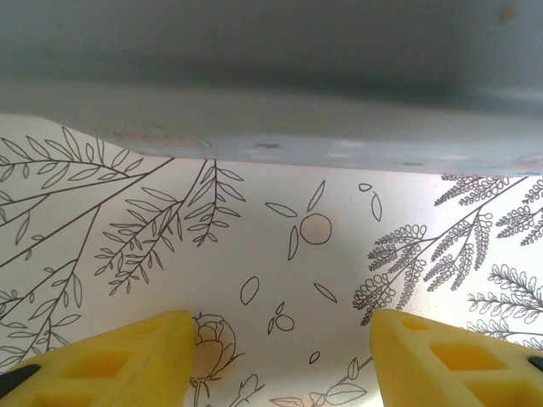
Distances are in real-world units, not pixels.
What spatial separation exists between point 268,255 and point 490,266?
0.221 ft

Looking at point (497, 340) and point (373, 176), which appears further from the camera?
point (373, 176)

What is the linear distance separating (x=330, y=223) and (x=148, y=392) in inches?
2.37

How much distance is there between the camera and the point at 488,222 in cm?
9.9

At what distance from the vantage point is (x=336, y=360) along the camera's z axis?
9.7 cm

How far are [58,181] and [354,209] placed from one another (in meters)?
0.083

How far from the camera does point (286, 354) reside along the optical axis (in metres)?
0.097

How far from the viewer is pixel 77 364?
6.7 cm

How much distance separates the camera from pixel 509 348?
6.7 centimetres

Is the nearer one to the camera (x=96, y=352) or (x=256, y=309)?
(x=96, y=352)

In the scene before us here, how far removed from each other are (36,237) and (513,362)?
116mm

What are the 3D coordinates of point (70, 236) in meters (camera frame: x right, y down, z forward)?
(-0.056, 0.009, 0.093)

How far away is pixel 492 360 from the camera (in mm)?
65

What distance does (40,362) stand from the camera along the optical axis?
0.066 meters

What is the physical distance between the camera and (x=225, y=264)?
95 millimetres

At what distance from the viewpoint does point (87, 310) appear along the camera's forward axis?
0.306 feet

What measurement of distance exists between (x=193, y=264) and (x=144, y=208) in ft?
0.068

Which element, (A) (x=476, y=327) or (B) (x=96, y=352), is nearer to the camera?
(B) (x=96, y=352)

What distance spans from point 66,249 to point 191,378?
50 millimetres

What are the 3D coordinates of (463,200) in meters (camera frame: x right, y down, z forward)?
(0.057, -0.001, 0.098)

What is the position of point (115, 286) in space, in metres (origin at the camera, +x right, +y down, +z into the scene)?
(-0.043, 0.023, 0.094)
